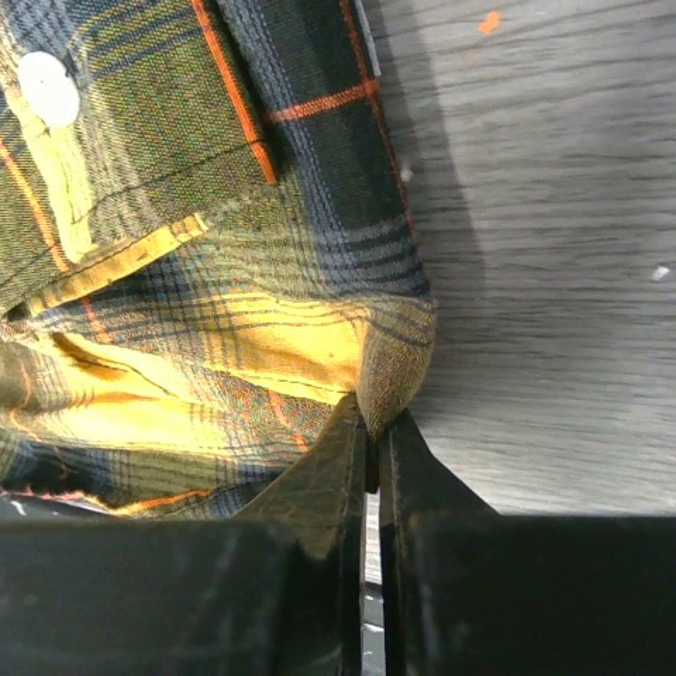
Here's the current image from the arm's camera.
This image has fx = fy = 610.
In normalised coordinates running from -1 at the right edge to +1 at the left edge, is the white button seen at 45,83's horizontal coordinate positive or negative?
Answer:
Positive.
If this photo were rotated 180 degrees, which side would the white button seen at 45,83 be on, left or right?
Answer:
Right.
